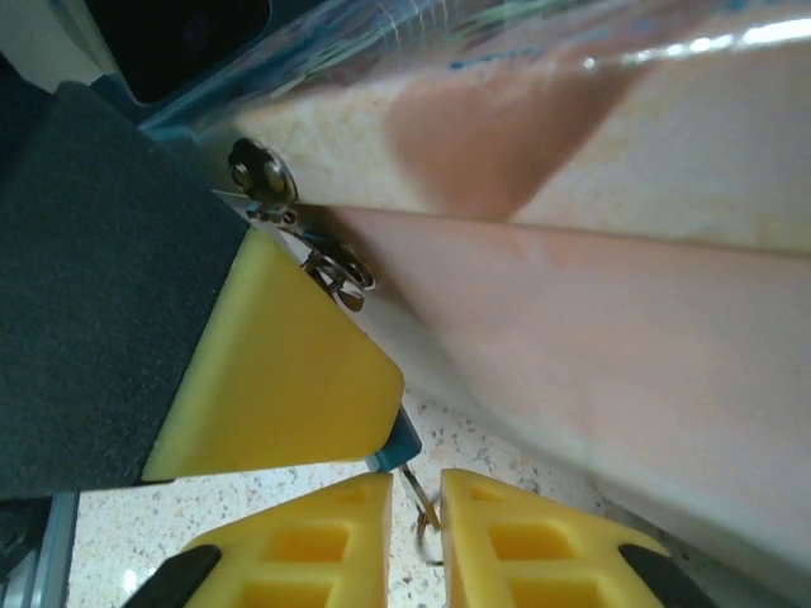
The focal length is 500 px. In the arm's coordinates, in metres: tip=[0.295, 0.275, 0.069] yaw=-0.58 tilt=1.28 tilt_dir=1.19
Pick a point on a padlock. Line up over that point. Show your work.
Padlock: pixel (397, 440)
Spot straight below the gripper: (414, 493)
Gap right in the image ≈ 0.004 m
Gap up in the image ≈ 0.005 m
Image right, in the arm's axes = (cos(yaw), sin(yaw)) = (cos(-0.58), sin(-0.58)) = (0.836, -0.548)
Image up, in the arm's axes = (-sin(yaw), cos(yaw)) = (0.548, 0.836)
Move = gap right × image right + gap up × image up = 0.004 × (0.836, -0.548) + 0.005 × (0.548, 0.836) = (0.006, 0.002) m
New position = tip + move = (0.295, 0.275) + (0.006, 0.002) = (0.301, 0.277) m
Distance to move = √(0.006² + 0.002²) = 0.006 m
Lined up to begin with (within 0.02 m)? 0.006 < 0.02, so yes
